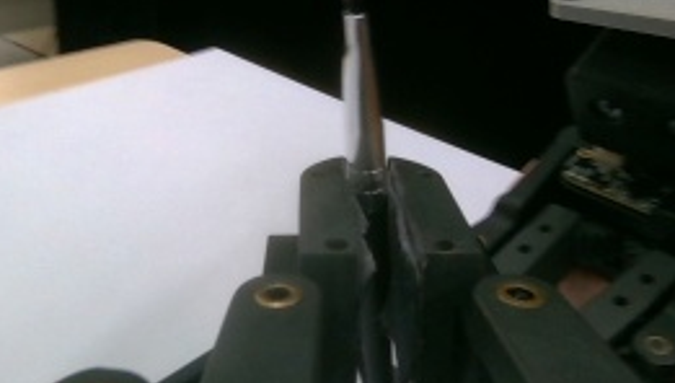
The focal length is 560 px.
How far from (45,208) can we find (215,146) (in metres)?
0.139

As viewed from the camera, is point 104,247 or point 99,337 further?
point 104,247

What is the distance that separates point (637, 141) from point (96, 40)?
144.1 cm

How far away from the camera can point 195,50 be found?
54.77 inches

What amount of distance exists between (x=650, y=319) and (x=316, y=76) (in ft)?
3.568

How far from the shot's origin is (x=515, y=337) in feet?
0.196

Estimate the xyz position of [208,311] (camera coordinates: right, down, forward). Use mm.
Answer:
(-66, 61, 286)

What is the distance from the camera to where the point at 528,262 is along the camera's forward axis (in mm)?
160

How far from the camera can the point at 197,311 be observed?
0.934 feet

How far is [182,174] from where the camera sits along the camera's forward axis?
38.7cm

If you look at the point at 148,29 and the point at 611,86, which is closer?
the point at 611,86

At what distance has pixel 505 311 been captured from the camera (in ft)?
0.211

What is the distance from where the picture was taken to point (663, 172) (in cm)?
16.0

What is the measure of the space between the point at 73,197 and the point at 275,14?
936 mm

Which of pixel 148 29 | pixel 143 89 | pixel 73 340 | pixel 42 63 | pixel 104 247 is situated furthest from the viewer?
pixel 148 29

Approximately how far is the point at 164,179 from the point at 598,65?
0.295 metres

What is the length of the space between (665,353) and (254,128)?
0.378m

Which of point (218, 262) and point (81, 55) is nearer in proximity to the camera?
point (218, 262)

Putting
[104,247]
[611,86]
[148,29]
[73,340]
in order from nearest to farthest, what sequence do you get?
[611,86] → [73,340] → [104,247] → [148,29]

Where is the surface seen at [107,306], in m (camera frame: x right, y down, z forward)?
(-0.114, 0.056, 0.273)

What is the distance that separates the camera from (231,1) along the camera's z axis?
1.253m

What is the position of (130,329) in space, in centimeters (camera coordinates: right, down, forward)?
(-9.9, 6.6, 26.4)

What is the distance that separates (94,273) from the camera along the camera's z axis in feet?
0.950
